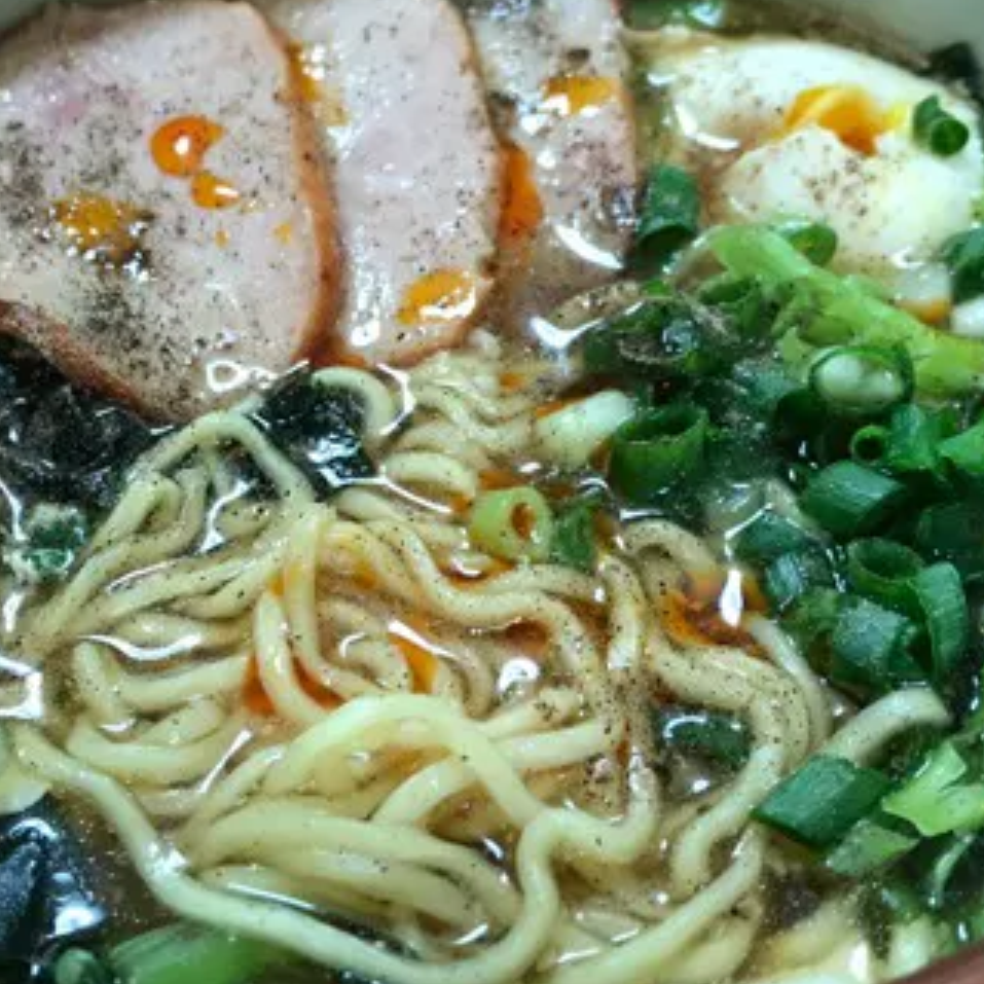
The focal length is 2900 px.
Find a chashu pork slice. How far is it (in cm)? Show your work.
Pixel: (149, 198)
Endpoints: (63, 7), (232, 396)
Size in the image = sqrt((232 - 63)**2 + (396 - 7)**2) = 424 px
Physical size ~ 4.7 cm
Distance from the camera = focal length * physical size / size in the image = 2900 * 4.7 / 424 = 32.1 cm
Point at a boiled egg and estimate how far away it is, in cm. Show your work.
Pixel: (818, 143)
Endpoints: (640, 53), (970, 217)
Size in the image = sqrt((970 - 640)**2 + (217 - 53)**2) = 369 px
Physical size ~ 4.1 cm
Distance from the camera = focal length * physical size / size in the image = 2900 * 4.1 / 369 = 32.2 cm
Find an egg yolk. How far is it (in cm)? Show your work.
Pixel: (840, 115)
Endpoints: (788, 109), (896, 124)
Size in the image = sqrt((896 - 788)**2 + (124 - 109)**2) = 109 px
Physical size ~ 1.2 cm
Distance from the camera = focal length * physical size / size in the image = 2900 * 1.2 / 109 = 31.9 cm
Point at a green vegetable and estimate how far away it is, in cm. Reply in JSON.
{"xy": [862, 316], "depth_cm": 30.6}
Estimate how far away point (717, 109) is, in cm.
33.3
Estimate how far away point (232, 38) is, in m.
0.329
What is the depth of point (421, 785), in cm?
27.2
